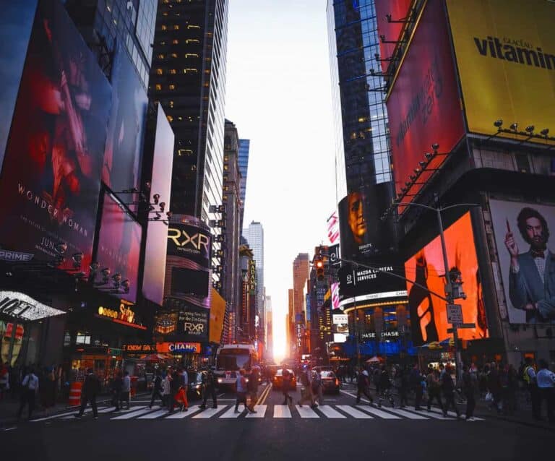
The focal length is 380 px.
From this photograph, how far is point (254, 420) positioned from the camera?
13.6 m

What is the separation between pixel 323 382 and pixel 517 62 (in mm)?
31191

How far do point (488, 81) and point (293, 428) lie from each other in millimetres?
31825

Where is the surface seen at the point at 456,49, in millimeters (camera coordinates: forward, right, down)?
(31594, 15024, -15206)

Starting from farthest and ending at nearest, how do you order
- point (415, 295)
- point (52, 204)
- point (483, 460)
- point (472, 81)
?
point (415, 295)
point (472, 81)
point (52, 204)
point (483, 460)

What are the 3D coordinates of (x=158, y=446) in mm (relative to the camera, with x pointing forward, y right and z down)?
(8734, -2761, 5026)

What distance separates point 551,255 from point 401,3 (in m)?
32.8

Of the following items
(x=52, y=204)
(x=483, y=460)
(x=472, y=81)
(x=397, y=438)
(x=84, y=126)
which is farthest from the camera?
(x=472, y=81)

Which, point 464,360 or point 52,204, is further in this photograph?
point 464,360

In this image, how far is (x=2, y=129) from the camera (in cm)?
1798

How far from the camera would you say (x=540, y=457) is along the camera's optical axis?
770 centimetres

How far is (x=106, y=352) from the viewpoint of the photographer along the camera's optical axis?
28938 millimetres

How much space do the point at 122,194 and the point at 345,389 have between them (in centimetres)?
2710

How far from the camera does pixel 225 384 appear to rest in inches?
1160

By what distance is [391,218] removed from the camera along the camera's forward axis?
246 ft

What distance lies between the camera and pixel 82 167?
2572 cm

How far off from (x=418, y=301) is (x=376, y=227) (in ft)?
116

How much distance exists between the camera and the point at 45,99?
70.2 ft

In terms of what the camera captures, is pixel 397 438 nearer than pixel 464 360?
Yes

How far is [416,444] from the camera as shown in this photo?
896 centimetres

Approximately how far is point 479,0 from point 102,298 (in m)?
41.9

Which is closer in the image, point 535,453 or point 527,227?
point 535,453

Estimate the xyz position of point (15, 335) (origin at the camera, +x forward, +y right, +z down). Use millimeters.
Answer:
(21938, -15279, 6133)
